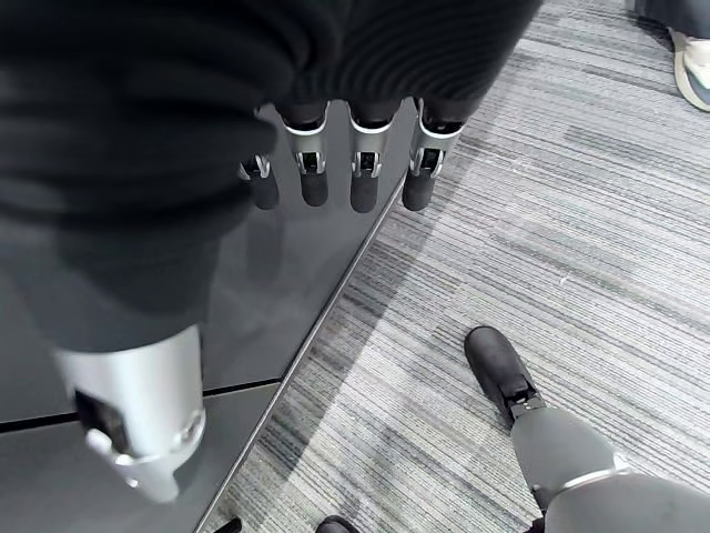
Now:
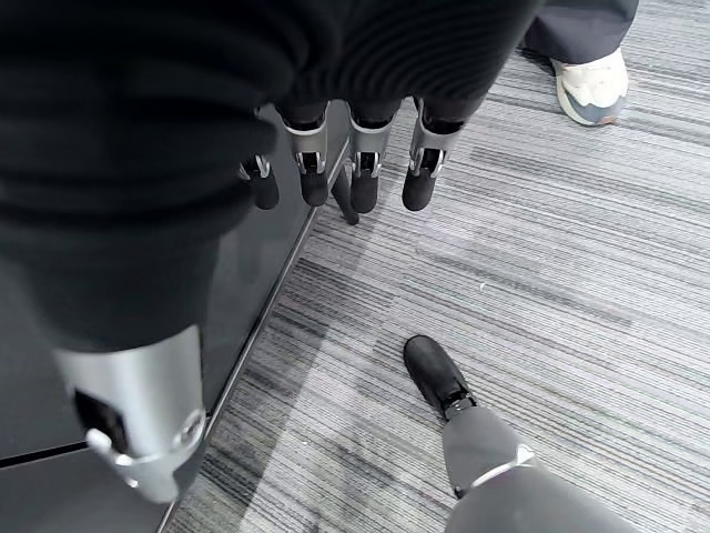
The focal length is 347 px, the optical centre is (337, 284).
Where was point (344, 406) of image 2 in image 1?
[396, 388]
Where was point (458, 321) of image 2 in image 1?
[530, 316]
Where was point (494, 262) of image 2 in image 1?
[579, 256]
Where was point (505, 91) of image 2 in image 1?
[612, 65]
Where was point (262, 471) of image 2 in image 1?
[308, 439]
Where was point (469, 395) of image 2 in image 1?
[538, 395]
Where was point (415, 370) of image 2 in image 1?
[477, 361]
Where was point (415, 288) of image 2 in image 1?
[485, 276]
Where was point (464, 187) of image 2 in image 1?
[554, 169]
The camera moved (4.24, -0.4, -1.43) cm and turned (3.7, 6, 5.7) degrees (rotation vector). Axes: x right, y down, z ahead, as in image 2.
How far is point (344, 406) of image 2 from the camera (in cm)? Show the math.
Match in image 1: (396, 388)
Lens distortion: small
With the camera's turn undone = (396, 388) rotated by (-3.7, -6, -5.7) degrees = (371, 407)
Shift in x = 371 - 344 = 27 px
Pixels from centre = 371 - 337 = 34 px
Depth = (focal length * move right - pixels from centre * move ahead) / shift = (347 * 4.24 - 34 * (-1.43)) / 27 = (1471.28 - (-48.62)) / 27 = 1519.9 / 27 = 56.3 cm
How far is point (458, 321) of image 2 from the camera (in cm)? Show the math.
Match in image 1: (530, 316)
Lens distortion: small
With the camera's turn undone = (530, 316) rotated by (-3.7, -6, -5.7) degrees = (489, 320)
Shift in x = 489 - 458 = 31 px
Pixels from centre = 489 - 337 = 152 px
Depth = (focal length * move right - pixels from centre * move ahead) / shift = (347 * 4.24 - 152 * (-1.43)) / 31 = (1471.28 - (-217.36)) / 31 = 1688.64 / 31 = 54.5 cm
